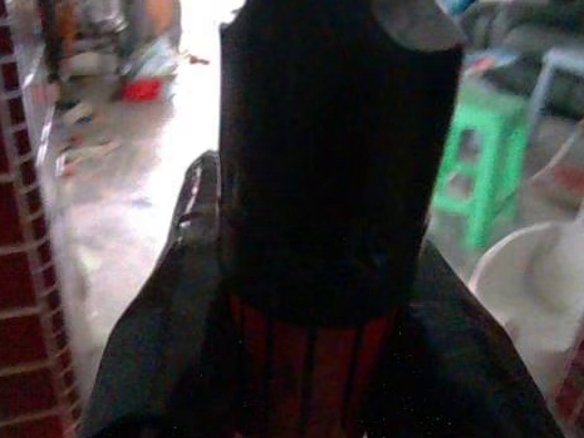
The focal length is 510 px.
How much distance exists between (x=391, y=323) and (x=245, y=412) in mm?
25

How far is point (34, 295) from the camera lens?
0.338m

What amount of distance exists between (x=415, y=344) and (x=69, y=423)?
41.5cm

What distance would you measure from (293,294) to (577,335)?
1.056 m

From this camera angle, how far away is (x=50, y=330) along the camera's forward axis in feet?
1.165

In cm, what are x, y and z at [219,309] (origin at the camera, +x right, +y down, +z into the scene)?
(-0.9, 1.1, 6.3)

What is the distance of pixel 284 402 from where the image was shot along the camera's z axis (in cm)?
6.7

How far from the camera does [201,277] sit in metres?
0.066

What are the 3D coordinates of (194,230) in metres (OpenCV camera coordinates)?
(-0.014, 0.002, 0.073)

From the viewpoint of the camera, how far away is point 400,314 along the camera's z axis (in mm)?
65

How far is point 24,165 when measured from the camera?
0.976 ft

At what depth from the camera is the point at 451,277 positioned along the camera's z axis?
0.078 meters

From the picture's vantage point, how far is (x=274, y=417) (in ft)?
0.229

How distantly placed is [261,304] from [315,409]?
18 mm

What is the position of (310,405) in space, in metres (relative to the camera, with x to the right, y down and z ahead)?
(0.002, 0.024, 0.067)

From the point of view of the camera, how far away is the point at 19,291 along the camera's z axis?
0.333 metres
